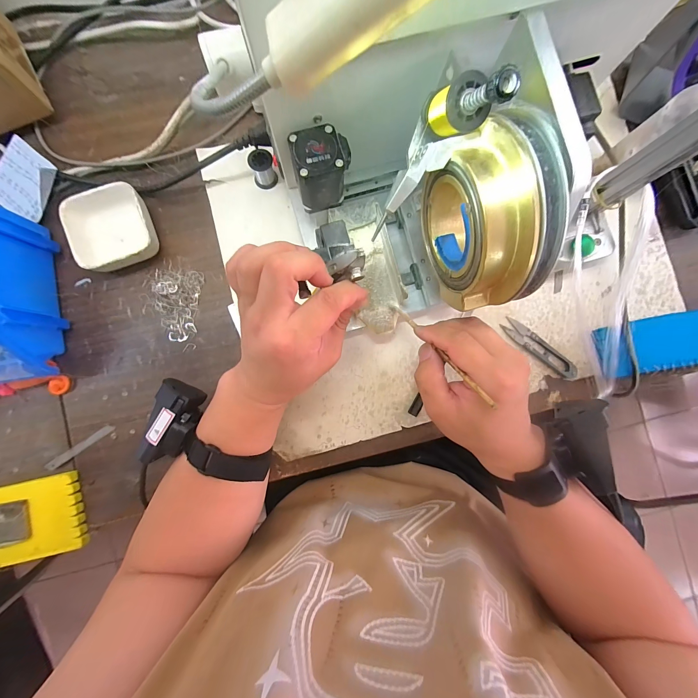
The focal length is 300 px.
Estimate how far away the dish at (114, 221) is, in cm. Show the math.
Edge pixels: (67, 241), (149, 213)
Real size ~ 9.8 cm
Size in the image = sqrt((149 - 67)**2 + (241 - 213)**2) = 87 px
Distance = focal length * real size / size in the image = 300 * 9.8 / 87 = 33.8 cm
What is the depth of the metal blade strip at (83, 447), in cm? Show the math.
Edge pixels: (46, 469), (114, 426)
Real size ~ 8.9 cm
Size in the image = sqrt((114 - 46)**2 + (469 - 426)**2) = 80 px
Distance = focal length * real size / size in the image = 300 * 8.9 / 80 = 33.4 cm
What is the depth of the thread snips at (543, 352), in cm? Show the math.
Edge pixels: (502, 324), (575, 378)
Real size ~ 10.9 cm
Size in the image = sqrt((575 - 502)**2 + (378 - 324)**2) = 91 px
Distance = focal length * real size / size in the image = 300 * 10.9 / 91 = 35.9 cm
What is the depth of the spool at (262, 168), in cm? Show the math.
Edge pixels: (255, 148), (271, 188)
Real size ~ 4.9 cm
Size in the image = sqrt((271 - 255)**2 + (188 - 148)**2) = 43 px
Distance = focal length * real size / size in the image = 300 * 4.9 / 43 = 34.2 cm
